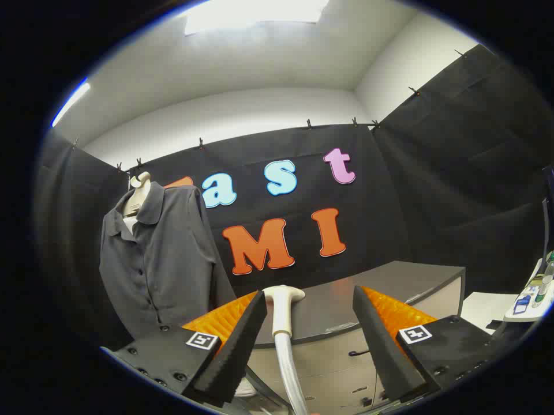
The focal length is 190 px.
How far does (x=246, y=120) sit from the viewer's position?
2.08m

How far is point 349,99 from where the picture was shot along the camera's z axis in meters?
2.29

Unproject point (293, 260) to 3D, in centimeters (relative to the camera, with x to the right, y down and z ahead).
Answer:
(9.0, 35.5, 106.6)

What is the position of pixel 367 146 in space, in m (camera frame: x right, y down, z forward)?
(0.691, -0.565, 1.300)

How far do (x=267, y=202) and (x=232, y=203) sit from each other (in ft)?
0.73

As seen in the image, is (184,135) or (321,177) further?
(184,135)

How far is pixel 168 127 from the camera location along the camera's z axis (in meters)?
2.06

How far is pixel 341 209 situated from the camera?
1153 millimetres

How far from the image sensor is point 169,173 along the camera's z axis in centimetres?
125.2

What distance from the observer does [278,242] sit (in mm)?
1095

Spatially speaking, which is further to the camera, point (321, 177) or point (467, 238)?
point (321, 177)

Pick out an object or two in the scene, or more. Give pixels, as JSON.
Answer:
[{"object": "thin strip light", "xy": [71, 102]}, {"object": "bright ceiling panel", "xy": [255, 12]}]

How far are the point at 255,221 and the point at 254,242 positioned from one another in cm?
14.6

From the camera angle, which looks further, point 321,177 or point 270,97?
point 270,97

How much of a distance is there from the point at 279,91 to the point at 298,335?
9.835ft

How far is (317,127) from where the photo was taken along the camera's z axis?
4.478 ft

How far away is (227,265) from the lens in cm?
105.2

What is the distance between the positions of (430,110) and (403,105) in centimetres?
28.8
